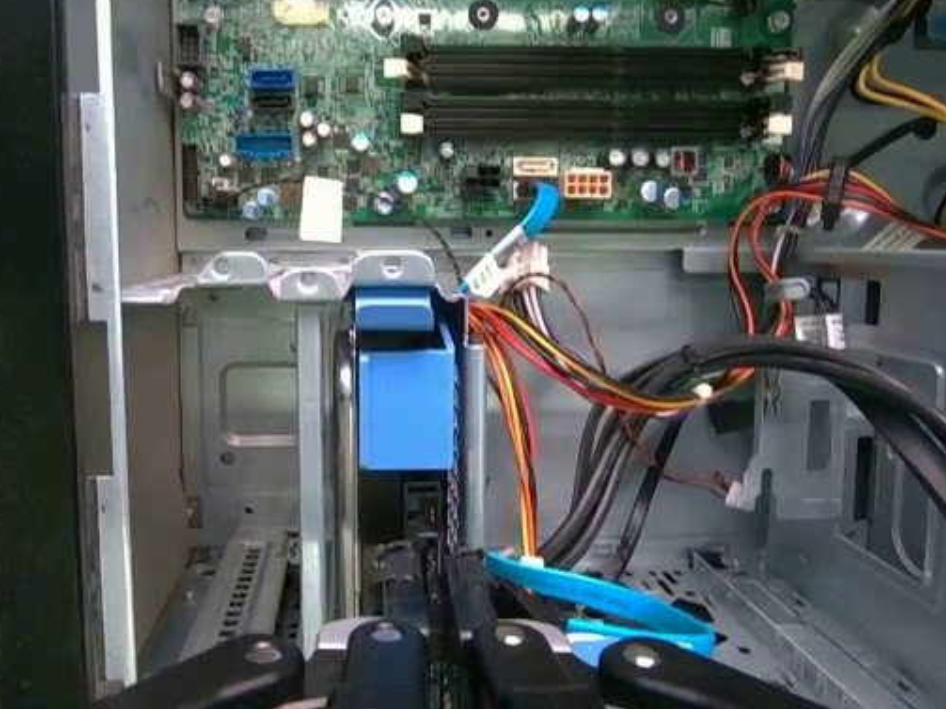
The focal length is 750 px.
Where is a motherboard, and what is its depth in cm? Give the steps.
Position in the image: (439, 31)
Opposite edges: (173, 37), (790, 37)
Size in pixels = 790 - 173 = 617 px
Real size ≈ 24.7 cm
Depth = focal length × real size / size in pixels = 750 × 24.7 / 617 = 30.0 cm
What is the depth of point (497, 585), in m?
0.134
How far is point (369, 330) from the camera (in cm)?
16.5
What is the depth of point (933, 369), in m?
0.227
